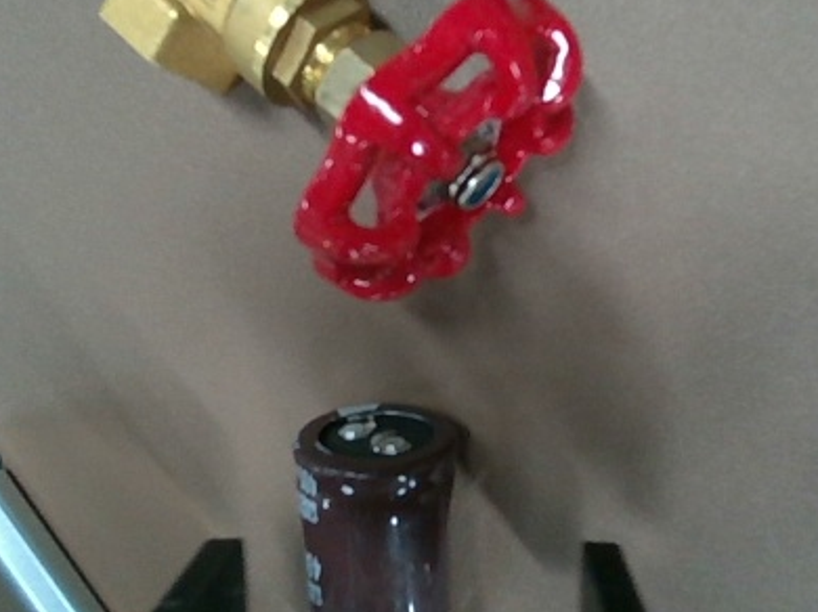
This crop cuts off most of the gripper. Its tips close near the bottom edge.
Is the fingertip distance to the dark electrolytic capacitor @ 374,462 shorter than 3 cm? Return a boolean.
false

